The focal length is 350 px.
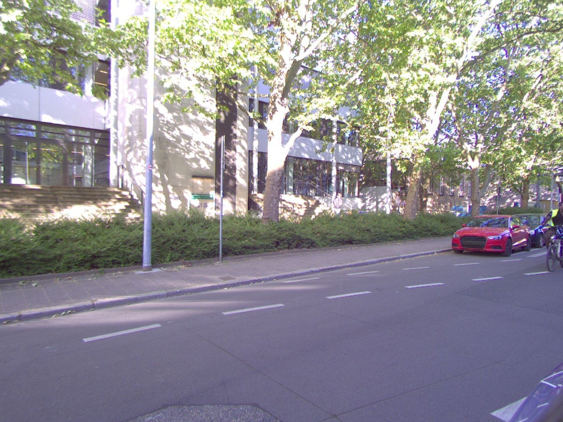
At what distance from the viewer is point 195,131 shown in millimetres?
17612

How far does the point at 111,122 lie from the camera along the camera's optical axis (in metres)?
15.9

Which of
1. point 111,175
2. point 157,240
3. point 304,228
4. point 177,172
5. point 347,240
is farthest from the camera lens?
point 177,172

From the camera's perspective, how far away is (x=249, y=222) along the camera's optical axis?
36.6 feet

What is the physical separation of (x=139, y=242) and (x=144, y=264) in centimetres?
82

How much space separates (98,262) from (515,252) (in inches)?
535

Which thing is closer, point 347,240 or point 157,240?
point 157,240

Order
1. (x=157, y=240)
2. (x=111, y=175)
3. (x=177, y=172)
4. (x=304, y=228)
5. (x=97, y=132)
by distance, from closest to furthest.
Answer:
(x=157, y=240) → (x=304, y=228) → (x=111, y=175) → (x=177, y=172) → (x=97, y=132)

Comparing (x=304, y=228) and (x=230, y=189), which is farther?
(x=230, y=189)

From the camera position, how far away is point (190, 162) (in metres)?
17.5

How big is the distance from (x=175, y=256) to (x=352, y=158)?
27.6 meters

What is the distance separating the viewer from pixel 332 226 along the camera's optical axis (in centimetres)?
1316

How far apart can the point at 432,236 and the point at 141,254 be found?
14.0 metres

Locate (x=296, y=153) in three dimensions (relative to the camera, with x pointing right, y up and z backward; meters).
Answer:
(1.24, 4.55, -29.09)

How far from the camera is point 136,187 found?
1629cm

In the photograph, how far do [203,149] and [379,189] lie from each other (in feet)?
100

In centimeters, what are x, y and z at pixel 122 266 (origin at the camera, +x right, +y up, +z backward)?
(-354, -118, -773)

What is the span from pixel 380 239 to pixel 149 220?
9451mm

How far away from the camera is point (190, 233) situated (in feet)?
31.3

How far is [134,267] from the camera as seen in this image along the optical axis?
788 centimetres

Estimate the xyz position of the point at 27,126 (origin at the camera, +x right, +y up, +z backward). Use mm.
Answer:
(-15432, 4939, -20787)

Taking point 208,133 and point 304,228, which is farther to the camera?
point 208,133

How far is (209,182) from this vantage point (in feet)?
59.8
